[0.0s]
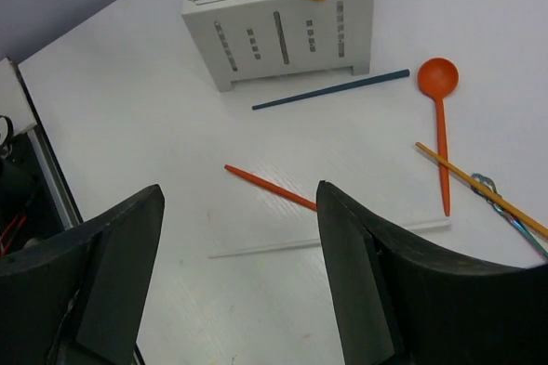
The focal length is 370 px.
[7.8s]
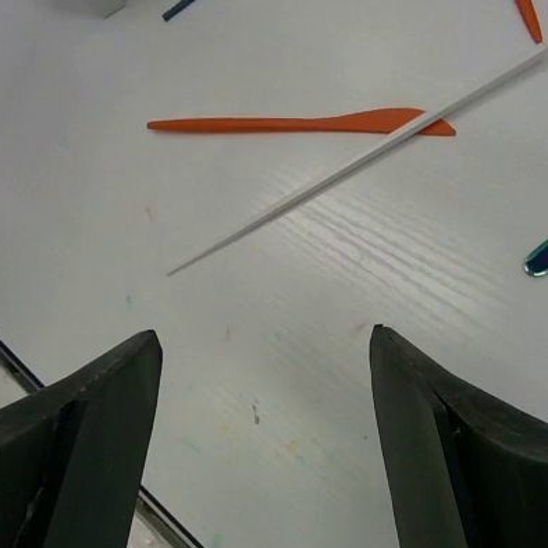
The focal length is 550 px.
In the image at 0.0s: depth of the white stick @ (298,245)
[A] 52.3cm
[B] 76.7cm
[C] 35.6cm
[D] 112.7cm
C
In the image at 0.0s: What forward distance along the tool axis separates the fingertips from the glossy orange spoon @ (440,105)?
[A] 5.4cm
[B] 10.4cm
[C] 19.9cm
C
